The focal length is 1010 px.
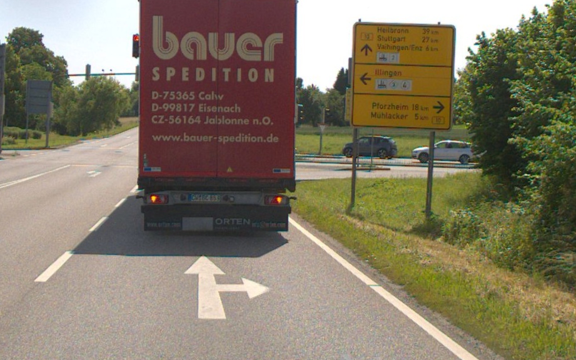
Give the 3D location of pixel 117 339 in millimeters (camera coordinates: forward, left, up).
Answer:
(7785, 1316, -1177)

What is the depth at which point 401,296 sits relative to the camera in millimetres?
10396

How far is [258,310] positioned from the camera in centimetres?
925

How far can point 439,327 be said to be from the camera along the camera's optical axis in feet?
28.6

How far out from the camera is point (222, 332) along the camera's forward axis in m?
8.18

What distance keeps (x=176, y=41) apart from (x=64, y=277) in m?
5.71

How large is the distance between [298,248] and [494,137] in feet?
41.9

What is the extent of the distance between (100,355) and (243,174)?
8895mm

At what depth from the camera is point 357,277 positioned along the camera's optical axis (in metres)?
11.9

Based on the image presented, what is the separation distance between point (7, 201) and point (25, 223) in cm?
594

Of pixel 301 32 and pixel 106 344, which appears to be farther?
pixel 301 32

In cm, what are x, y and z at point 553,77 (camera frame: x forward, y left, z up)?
(2184, -560, 207)

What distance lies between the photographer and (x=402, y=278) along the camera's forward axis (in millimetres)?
11790

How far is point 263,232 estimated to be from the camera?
56.1 feet

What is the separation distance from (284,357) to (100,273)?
4.72m

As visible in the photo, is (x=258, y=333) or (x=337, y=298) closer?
(x=258, y=333)

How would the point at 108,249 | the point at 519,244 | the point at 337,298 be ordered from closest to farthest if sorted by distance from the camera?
the point at 337,298
the point at 108,249
the point at 519,244

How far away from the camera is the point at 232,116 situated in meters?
16.1

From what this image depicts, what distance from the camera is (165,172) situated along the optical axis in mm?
15974

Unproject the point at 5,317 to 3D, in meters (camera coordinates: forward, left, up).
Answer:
(8.55, 2.42, -1.13)

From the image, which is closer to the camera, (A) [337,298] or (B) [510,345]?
(B) [510,345]

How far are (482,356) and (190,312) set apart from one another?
9.13 feet

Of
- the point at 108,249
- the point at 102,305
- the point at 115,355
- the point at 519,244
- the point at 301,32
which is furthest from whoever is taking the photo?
the point at 519,244
